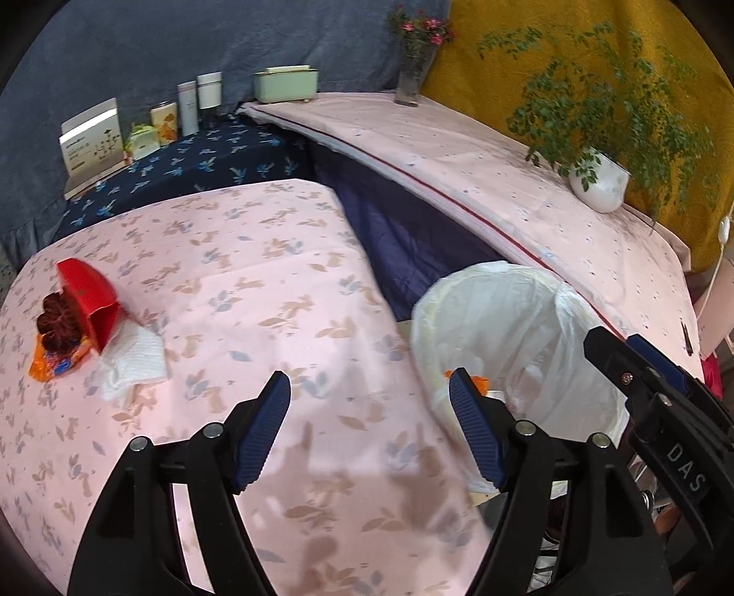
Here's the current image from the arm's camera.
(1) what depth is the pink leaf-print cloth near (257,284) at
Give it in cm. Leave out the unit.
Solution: 26.2
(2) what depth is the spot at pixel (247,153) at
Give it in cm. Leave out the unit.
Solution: 59.5
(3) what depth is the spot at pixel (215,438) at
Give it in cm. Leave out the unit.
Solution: 6.5
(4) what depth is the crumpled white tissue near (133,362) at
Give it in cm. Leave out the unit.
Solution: 16.9
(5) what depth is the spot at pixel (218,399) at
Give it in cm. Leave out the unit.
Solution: 18.3
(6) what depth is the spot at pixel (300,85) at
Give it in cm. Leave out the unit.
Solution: 67.7
